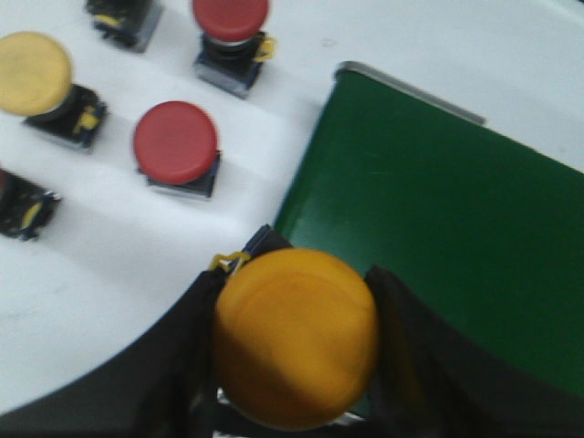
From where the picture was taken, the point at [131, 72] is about 28.1 cm away.
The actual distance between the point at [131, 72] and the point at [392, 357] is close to 24.8 cm.
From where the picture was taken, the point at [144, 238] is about 26.7 cm away.
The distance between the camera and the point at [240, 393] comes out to 9.7 cm.
